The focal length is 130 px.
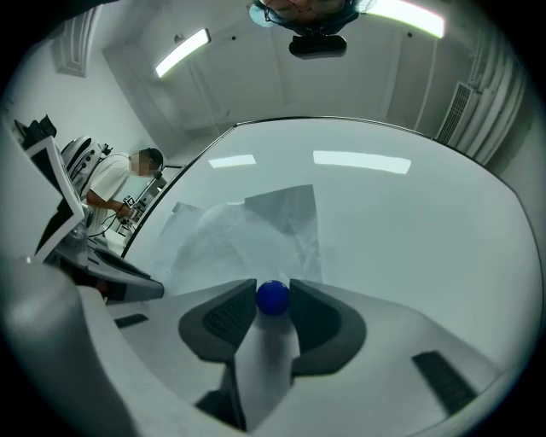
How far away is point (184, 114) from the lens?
2119mm

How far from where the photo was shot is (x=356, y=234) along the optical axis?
116 millimetres

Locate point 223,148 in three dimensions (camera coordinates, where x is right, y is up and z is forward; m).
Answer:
(-0.133, 0.185, 0.307)

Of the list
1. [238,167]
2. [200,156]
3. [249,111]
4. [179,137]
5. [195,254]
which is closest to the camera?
[195,254]

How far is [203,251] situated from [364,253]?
171 mm

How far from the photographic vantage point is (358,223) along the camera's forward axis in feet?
0.399

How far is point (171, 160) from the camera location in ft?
8.087

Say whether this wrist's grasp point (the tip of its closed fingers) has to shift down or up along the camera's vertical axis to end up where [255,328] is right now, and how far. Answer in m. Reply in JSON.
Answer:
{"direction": "down", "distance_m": 0.040}

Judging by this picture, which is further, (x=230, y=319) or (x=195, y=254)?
(x=195, y=254)

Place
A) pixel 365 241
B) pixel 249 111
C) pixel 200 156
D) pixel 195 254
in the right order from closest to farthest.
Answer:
pixel 365 241 → pixel 195 254 → pixel 200 156 → pixel 249 111

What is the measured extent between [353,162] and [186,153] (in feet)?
10.903

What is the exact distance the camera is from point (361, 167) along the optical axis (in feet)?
0.537

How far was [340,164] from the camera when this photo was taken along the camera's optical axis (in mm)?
176

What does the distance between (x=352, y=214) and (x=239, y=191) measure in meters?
0.156

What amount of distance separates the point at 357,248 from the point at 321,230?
0.132ft

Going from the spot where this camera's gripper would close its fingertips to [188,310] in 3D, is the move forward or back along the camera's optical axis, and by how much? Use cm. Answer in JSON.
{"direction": "back", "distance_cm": 5.7}

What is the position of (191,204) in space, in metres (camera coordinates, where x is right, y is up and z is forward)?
(-0.142, 0.022, 0.203)

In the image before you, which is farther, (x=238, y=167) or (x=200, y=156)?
(x=200, y=156)

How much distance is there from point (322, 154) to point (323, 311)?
0.718 feet

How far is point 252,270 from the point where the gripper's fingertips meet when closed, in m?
0.016

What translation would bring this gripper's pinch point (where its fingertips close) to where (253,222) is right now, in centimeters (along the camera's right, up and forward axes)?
(-1.4, 4.7, 3.5)

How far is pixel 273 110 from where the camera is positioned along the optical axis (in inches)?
66.12

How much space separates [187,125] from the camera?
7.952 ft

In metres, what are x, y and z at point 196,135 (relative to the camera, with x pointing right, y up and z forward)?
(-1.948, 2.091, 2.677)

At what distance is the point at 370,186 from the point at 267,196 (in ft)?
0.442

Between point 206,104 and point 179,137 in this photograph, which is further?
point 179,137

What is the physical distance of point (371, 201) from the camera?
13.1 cm
